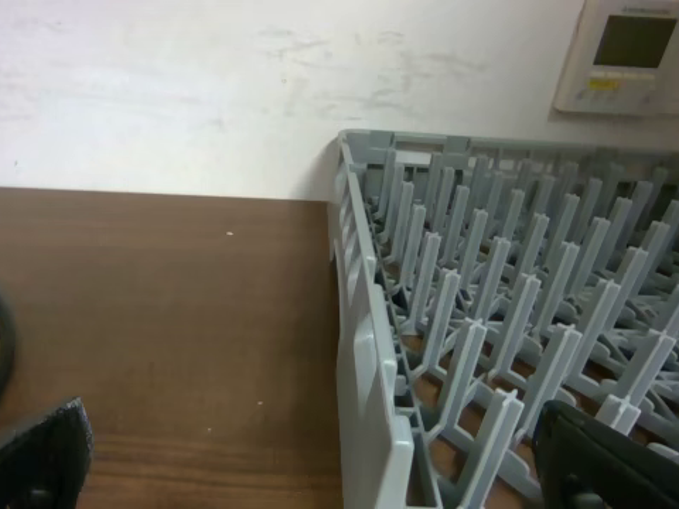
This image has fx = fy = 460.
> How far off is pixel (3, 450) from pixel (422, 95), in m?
0.573 metres
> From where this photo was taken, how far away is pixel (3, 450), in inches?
2.6 inches
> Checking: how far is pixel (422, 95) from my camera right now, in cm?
57.0 centimetres
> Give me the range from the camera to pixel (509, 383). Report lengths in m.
0.347 metres
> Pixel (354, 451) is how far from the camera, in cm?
24.3 centimetres
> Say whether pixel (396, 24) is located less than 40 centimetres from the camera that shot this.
no
